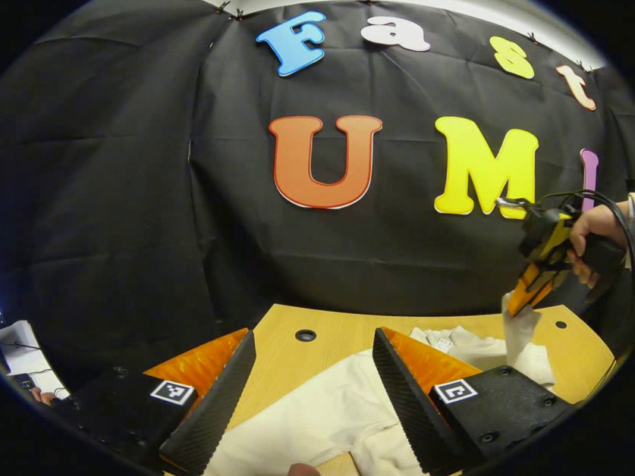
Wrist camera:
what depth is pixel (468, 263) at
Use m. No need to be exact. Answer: about 0.57 m
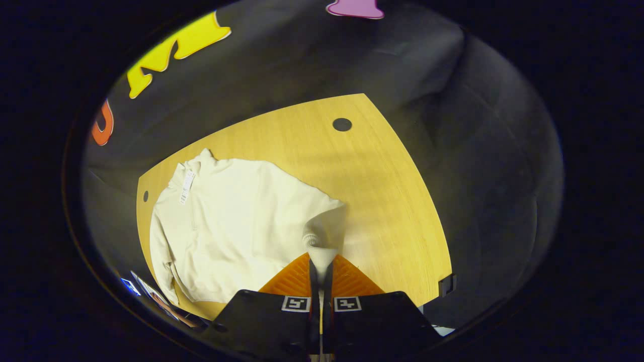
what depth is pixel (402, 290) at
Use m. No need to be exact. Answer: about 0.27 m
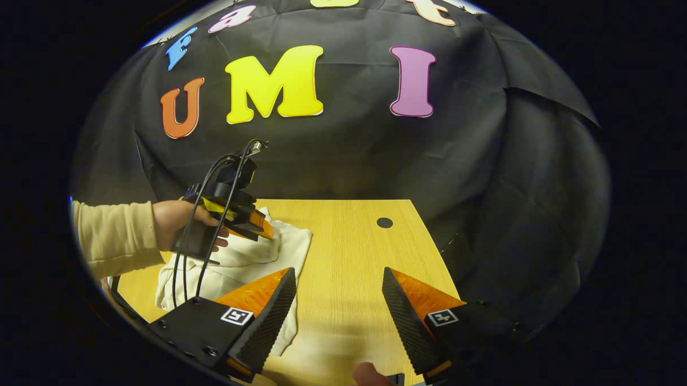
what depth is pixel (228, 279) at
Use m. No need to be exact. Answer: about 0.36 m
